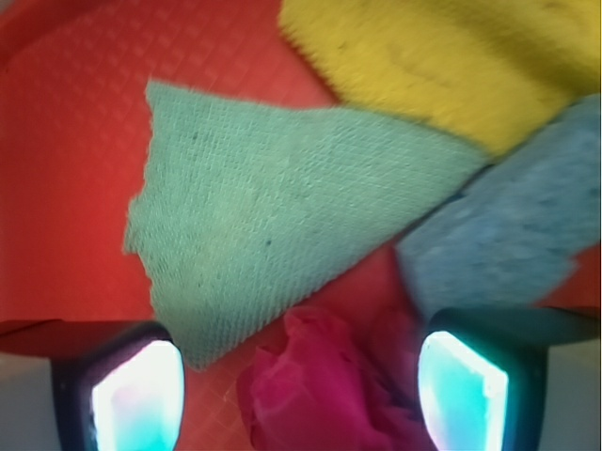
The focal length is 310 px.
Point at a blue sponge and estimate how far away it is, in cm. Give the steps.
Position in the image: (512, 231)
Opposite edges: (485, 172), (565, 278)
Size in pixels = √((565 − 485)² + (278 − 172)²) = 133 px
Real size ≈ 3.1 cm
Depth = focal length × real size ÷ size in pixels = 310 × 3.1 ÷ 133 = 7.2 cm
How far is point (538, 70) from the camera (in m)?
0.07
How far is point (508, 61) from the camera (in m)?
0.08
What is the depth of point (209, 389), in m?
0.11
